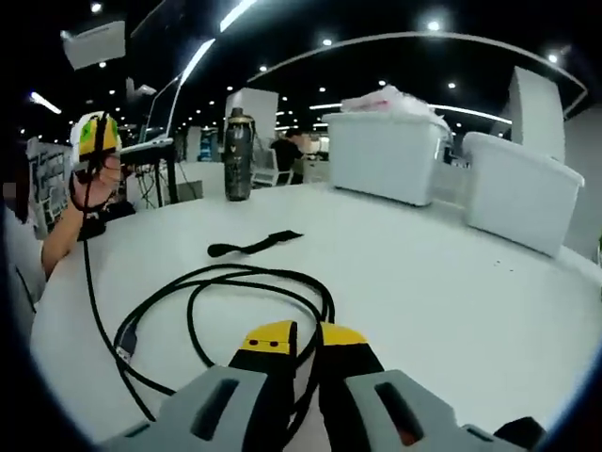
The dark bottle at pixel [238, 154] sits 0.445 meters from the camera.
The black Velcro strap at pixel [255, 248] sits 0.249 meters from the camera.
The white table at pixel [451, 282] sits 0.189 meters from the camera.
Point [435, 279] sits 0.198 meters from the camera.
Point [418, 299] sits 0.166 meters from the camera.
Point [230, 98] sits 3.943 meters from the camera.
